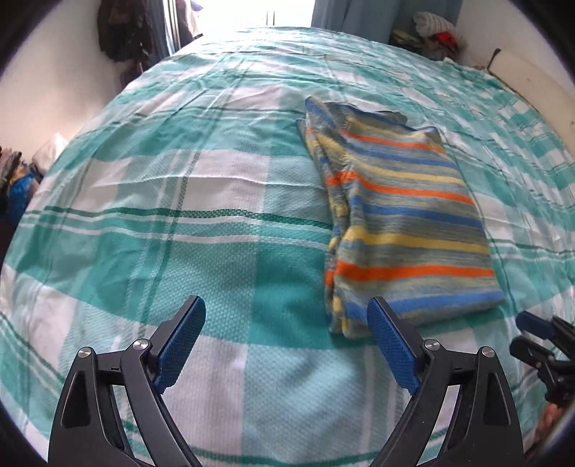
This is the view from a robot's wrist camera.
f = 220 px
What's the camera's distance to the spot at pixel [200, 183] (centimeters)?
18 cm
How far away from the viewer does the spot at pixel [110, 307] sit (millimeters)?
121 mm
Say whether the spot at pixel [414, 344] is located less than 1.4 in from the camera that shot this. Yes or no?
no
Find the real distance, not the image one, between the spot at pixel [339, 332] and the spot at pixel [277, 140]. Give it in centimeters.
19 cm
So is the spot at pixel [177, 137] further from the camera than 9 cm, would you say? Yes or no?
yes
